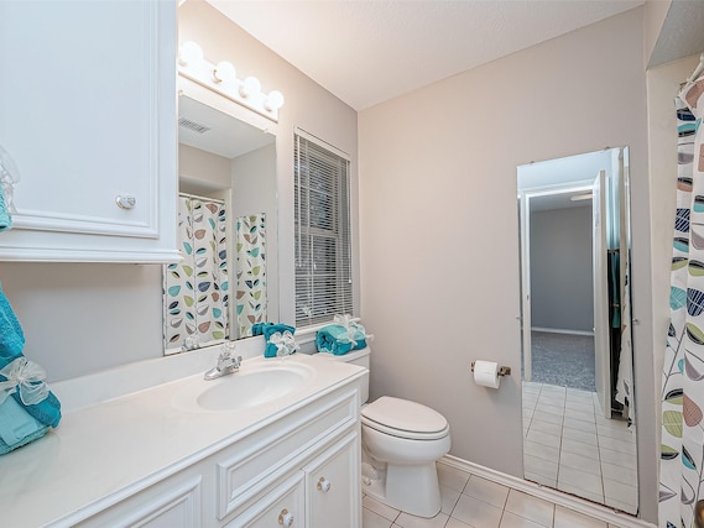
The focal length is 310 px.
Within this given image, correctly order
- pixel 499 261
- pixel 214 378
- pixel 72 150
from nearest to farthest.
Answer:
1. pixel 72 150
2. pixel 214 378
3. pixel 499 261

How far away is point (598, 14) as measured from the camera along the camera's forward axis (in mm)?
1482

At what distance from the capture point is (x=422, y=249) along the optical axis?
200cm

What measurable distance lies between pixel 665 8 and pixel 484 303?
1.36m

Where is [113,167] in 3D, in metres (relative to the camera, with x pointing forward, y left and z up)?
(0.76, 0.62, 0.25)

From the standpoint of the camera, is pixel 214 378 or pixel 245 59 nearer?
pixel 214 378

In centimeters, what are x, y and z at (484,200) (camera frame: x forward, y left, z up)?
(181, -76, 36)

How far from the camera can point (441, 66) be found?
1.82 metres

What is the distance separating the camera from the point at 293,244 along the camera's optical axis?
5.60 ft

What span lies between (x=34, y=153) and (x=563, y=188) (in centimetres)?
208

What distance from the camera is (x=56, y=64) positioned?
2.21 feet

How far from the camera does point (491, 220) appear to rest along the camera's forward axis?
179 centimetres

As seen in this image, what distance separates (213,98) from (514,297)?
1.79 m

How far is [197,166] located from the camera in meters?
1.26

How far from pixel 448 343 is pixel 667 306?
0.97m

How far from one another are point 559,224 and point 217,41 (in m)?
1.91

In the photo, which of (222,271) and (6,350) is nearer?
(6,350)

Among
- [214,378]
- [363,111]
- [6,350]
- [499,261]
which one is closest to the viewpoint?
[6,350]

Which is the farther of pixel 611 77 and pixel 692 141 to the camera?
pixel 611 77

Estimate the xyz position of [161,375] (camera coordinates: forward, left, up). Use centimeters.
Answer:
(107, 69, -40)

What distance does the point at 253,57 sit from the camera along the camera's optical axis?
4.96 feet

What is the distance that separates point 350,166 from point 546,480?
2159mm

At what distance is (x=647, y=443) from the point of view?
143 cm
